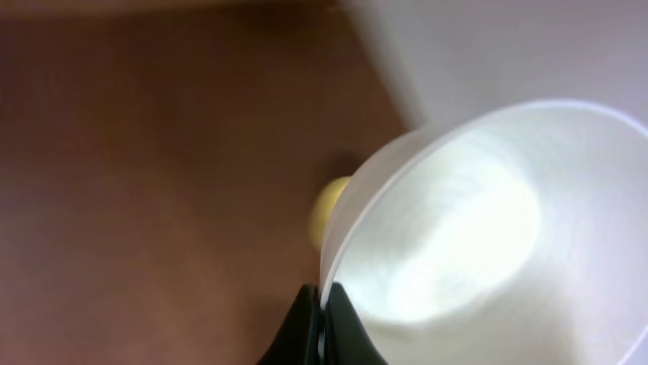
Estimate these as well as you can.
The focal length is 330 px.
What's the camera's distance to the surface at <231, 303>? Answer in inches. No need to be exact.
14 inches.
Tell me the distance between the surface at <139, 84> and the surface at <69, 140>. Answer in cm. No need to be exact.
9 centimetres.
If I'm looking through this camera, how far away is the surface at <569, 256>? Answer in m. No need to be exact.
0.14 metres.
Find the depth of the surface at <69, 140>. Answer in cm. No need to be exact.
33 centimetres.
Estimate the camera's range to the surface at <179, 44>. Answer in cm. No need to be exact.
41 centimetres.
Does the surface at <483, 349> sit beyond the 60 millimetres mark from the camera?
Yes.
